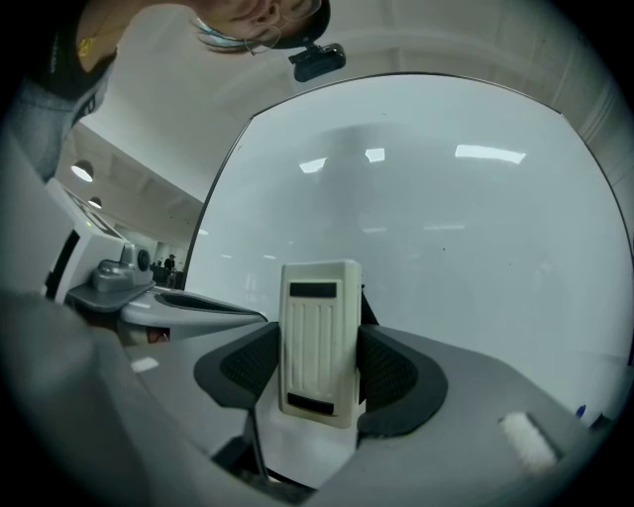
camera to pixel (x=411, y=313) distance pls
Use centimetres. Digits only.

14

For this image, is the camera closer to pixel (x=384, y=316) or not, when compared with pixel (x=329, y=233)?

yes

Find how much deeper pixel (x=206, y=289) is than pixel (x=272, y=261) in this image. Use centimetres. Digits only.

4

